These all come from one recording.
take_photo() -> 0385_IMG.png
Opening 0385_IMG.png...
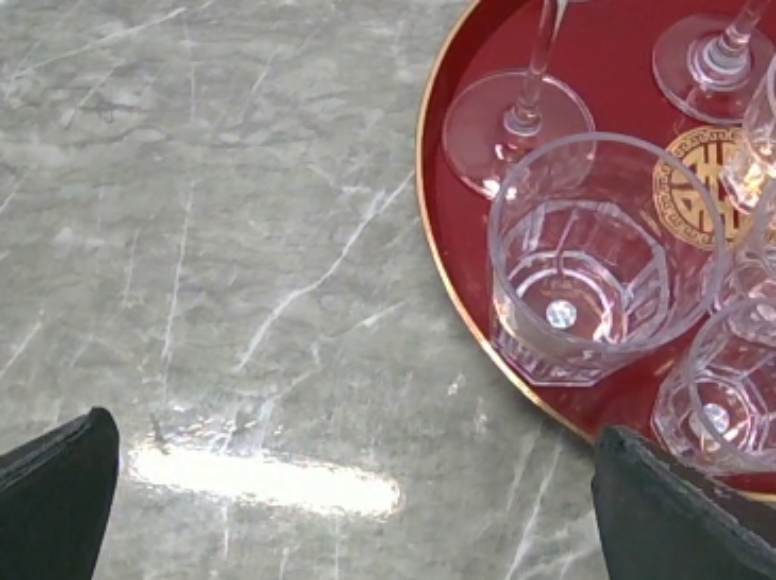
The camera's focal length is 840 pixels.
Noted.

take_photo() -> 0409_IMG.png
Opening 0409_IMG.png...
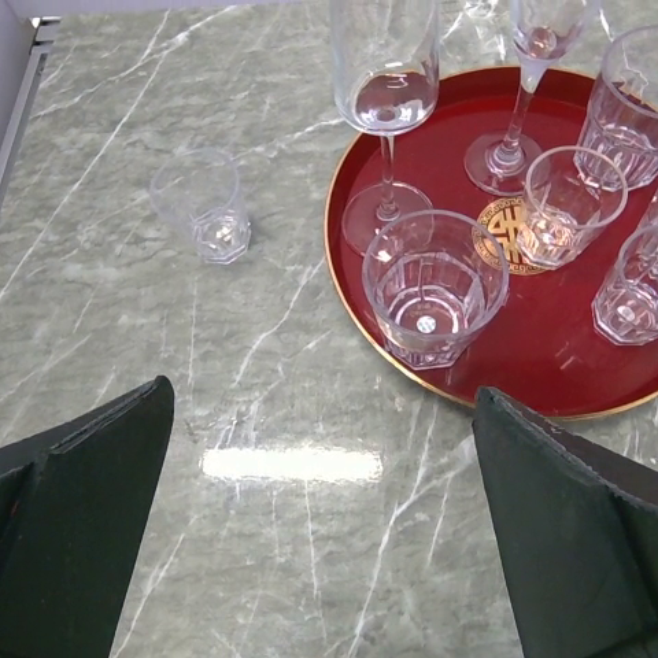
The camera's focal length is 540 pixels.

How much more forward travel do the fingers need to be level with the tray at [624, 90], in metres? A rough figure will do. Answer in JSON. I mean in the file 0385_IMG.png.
{"estimate_m": 0.28}

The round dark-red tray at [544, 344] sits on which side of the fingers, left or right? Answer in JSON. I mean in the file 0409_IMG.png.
{"estimate": "right"}

